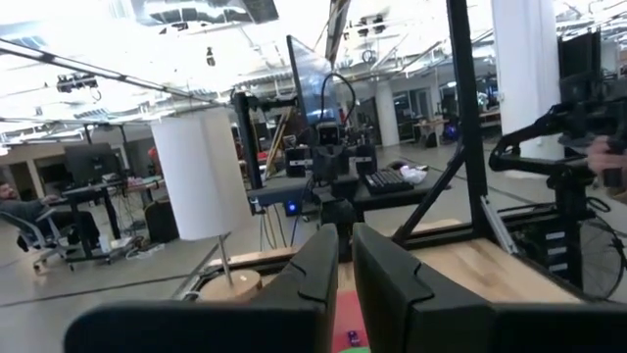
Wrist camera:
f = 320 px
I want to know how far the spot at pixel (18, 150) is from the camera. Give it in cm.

I'd say 478.3 centimetres.

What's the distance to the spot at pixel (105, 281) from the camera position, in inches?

Roughly 135.7 inches.

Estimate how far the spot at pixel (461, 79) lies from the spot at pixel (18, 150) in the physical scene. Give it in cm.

It comes to 634.1 centimetres.

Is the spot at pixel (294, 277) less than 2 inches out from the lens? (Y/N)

N.

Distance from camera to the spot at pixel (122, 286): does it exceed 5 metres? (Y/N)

N.

